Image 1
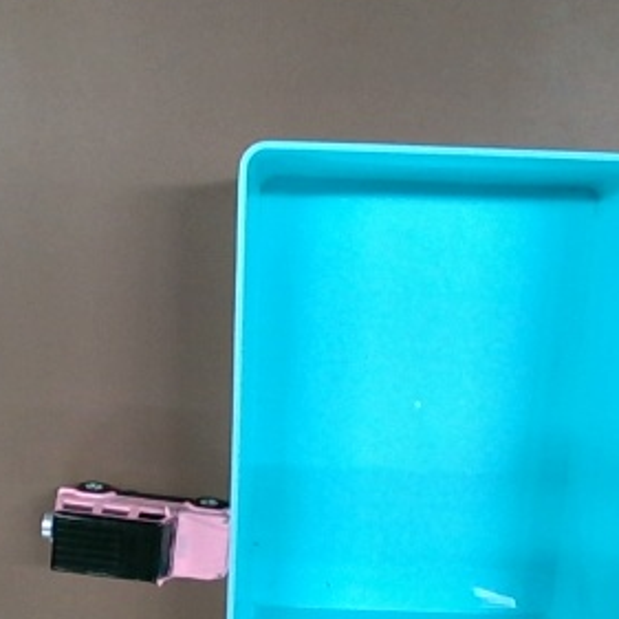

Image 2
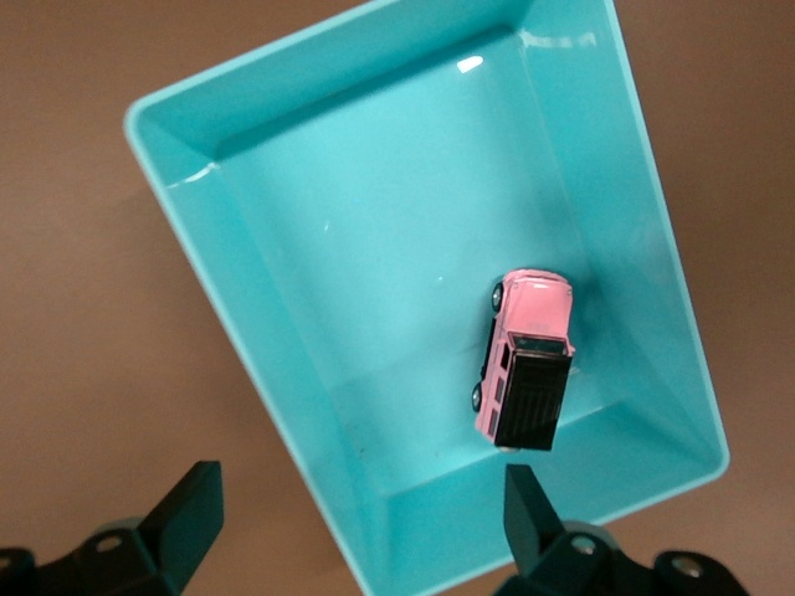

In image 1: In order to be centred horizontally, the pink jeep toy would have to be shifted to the right.
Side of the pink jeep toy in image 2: right.
